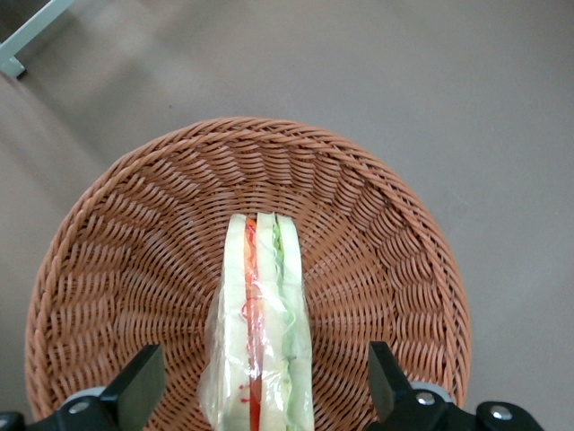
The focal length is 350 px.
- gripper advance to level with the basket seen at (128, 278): 11.1 centimetres.
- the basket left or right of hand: Left.
